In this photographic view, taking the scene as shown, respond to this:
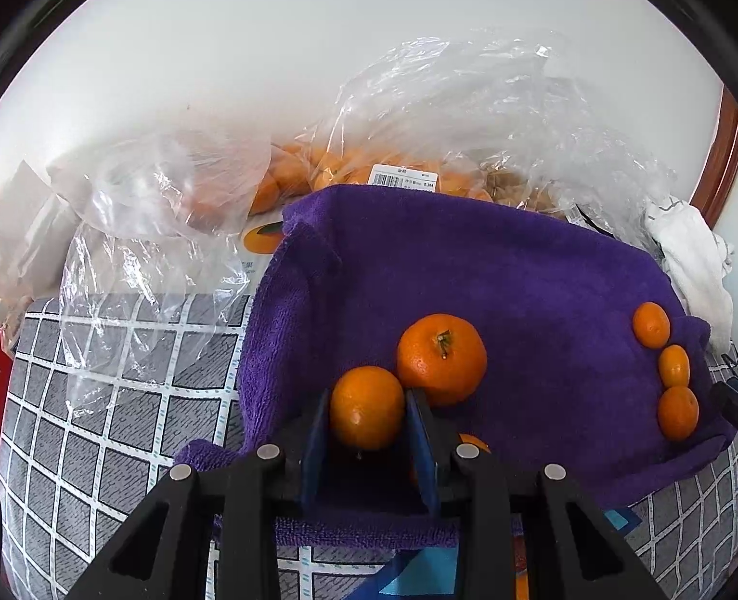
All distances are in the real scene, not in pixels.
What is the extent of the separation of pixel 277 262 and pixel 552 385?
0.162m

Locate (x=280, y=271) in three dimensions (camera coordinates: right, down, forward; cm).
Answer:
(-4.0, -1.3, 13.0)

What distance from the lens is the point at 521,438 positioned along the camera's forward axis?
4.82 inches

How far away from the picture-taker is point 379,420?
10.1cm

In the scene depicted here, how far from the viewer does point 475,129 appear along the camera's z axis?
248 millimetres

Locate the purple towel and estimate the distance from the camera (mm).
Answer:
[492,274], 199 mm

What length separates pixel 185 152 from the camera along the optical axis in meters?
0.183

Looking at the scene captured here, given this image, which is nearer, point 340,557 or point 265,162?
point 340,557

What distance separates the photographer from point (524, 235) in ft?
0.681

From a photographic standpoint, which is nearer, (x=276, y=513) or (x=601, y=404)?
(x=276, y=513)

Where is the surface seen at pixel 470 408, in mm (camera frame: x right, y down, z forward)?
(50, 53, 133)

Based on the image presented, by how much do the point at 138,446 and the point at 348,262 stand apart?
0.546ft

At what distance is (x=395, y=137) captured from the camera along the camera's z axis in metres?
0.244

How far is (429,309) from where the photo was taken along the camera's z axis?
17.3cm

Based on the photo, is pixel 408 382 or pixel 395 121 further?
pixel 395 121

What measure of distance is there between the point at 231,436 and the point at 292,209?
0.151 m

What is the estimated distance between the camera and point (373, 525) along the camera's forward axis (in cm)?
7.3

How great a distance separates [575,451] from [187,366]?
0.718 feet
